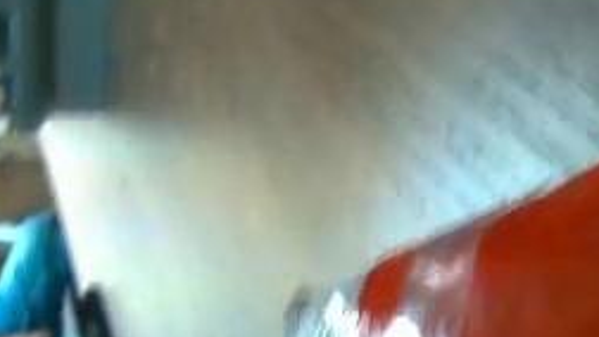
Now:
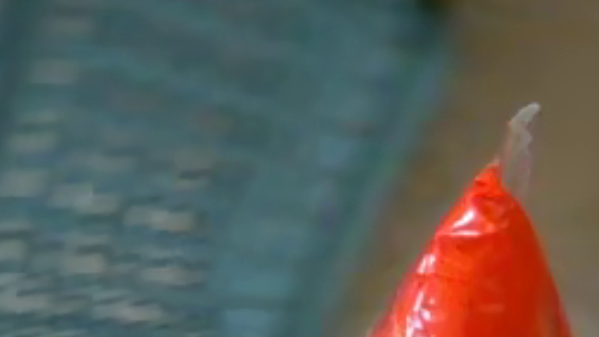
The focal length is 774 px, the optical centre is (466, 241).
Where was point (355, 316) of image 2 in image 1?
[123, 4]
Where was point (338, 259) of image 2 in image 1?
out of view
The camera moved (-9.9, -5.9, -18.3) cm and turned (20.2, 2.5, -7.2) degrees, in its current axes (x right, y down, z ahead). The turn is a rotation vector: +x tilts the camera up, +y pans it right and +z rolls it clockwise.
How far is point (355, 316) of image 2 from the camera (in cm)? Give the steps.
Same point in image 1: (123, 4)
Lens distortion: small
Without the rotation = (123, 4) rotated by (-20.2, -2.5, 7.2) degrees = (116, 240)
Shift in x = 116 − 355 = -239 px
Pixels from centre = 116 − 466 = -350 px
Depth = (focal length × move right − pixels from centre × move ahead) ÷ shift = (774 × (-9.9) − (-350) × (-18.3)) ÷ (-239) = (-7662.6 − 6405) ÷ (-239) = -14067.6 ÷ (-239) = 58.9 cm
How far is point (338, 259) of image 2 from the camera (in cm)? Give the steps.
Same point in image 1: out of view, so can't triangulate
Depth ≈ 59.2 cm
